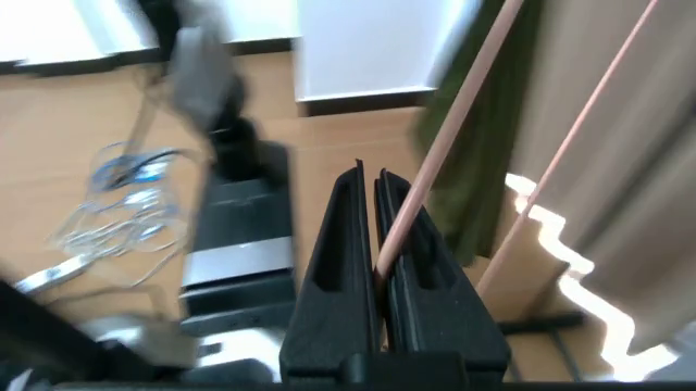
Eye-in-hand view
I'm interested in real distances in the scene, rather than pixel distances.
dist pixel 588,158 to pixel 616,127 = 0.1 metres
dist pixel 392,48 to pixel 650,158 = 1.2 metres
dist pixel 377,34 to pixel 410,111 = 0.4 metres
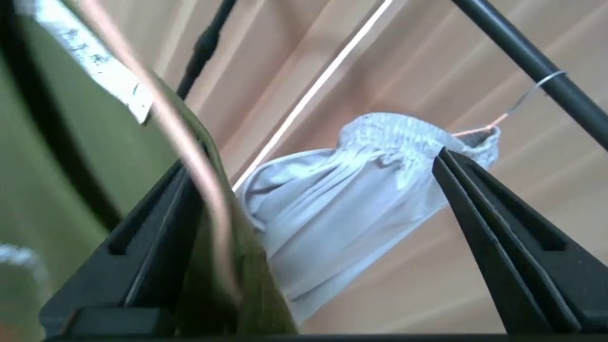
dist pixel 449,126 to pixel 293,179 = 0.4 metres
dist pixel 364,326 to pixel 344,210 = 0.7 metres
dist pixel 345,155 to pixel 502,36 = 0.2 metres
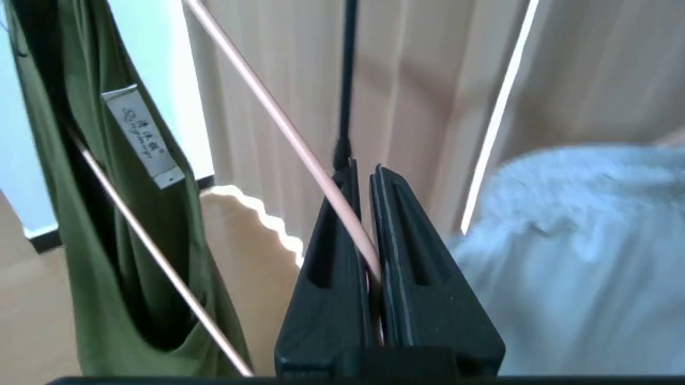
dist pixel 43,307 to pixel 239,294 = 0.7 metres
dist pixel 58,292 to pixel 47,245 = 0.3 metres
dist pixel 49,249 to pixel 232,227 = 0.8 metres
